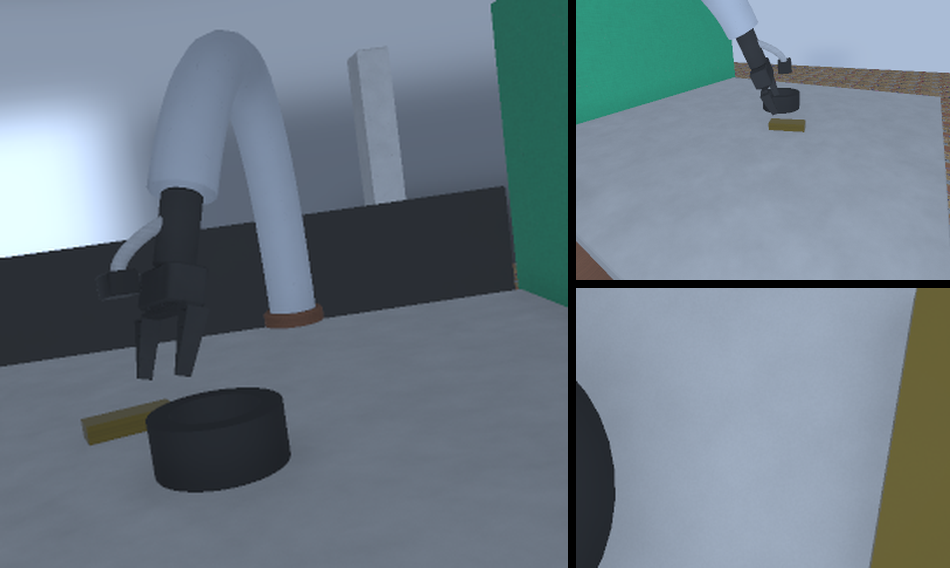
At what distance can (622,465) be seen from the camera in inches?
5.83

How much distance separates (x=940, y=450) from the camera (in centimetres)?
10.5

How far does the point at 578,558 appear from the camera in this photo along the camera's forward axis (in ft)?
0.44

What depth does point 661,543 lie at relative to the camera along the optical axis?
142mm

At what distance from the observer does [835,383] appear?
0.433ft

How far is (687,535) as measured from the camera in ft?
0.46

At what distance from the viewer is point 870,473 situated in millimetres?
127

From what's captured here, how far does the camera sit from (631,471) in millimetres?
147
